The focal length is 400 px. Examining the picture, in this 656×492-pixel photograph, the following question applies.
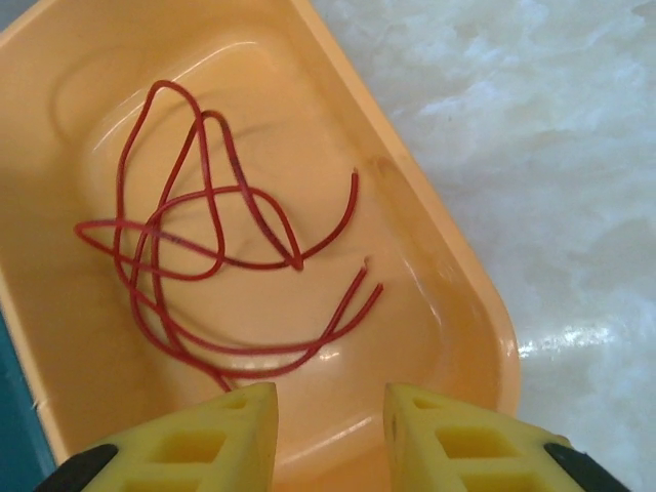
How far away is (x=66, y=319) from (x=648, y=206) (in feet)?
0.84

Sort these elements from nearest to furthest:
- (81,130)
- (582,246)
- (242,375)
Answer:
(582,246)
(242,375)
(81,130)

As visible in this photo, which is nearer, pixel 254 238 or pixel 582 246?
pixel 582 246

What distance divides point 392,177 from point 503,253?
2.78 inches

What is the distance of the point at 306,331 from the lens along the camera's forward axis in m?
0.19

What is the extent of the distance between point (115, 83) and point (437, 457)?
0.23m

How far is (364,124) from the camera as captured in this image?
0.14 meters

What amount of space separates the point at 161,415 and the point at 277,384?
0.187ft

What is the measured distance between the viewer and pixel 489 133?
189 millimetres

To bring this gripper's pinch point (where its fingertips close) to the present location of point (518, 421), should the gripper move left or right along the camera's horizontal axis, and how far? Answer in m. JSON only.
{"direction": "right", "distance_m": 0.033}

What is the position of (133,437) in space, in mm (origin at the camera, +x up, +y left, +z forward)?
(-31, 32, 66)

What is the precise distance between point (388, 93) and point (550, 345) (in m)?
0.14

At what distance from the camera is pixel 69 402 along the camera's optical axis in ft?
0.51

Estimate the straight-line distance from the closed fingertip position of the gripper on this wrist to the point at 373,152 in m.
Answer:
0.10

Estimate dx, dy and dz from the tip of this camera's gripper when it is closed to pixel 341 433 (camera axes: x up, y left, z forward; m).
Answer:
(-0.049, -0.006, 0.091)

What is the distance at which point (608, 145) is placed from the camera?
17.7 centimetres

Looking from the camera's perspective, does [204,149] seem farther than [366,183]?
Yes

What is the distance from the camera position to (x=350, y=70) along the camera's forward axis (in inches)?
5.39

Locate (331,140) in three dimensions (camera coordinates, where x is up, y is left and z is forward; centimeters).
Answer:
(5.4, -0.2, 19.8)

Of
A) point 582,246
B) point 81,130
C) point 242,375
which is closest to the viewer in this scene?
point 582,246

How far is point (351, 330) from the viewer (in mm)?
189

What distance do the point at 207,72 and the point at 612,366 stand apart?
241 millimetres

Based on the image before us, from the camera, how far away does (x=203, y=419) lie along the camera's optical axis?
72 mm

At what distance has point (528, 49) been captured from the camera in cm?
18.9

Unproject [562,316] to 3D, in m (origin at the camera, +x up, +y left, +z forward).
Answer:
(-0.029, -0.102, 0.174)

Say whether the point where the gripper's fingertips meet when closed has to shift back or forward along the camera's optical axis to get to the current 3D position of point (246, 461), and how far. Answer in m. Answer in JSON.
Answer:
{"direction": "back", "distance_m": 0.032}
